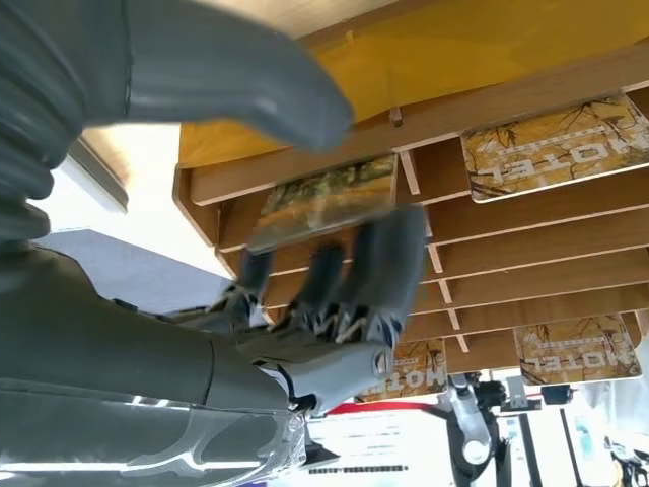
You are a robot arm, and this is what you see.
Q1. Out of the spot at pixel (617,158) and the spot at pixel (296,180), which is closer in?
[A] the spot at pixel (617,158)
[B] the spot at pixel (296,180)
A1. [A]

Q2. What is the depth value of the spot at pixel (604,324)?
[A] 4.9 inches
[B] 9.0 inches
[C] 2.7 inches
A2. [B]

Q3. Estimate the camera's range to the spot at pixel (438,297).
[A] 9.3 inches
[B] 19.5 inches
A3. [A]

Q4. What's the depth to the spot at pixel (631,263)?
[A] 15.1 inches
[B] 27.5 inches
[C] 8.3 inches
A4. [C]

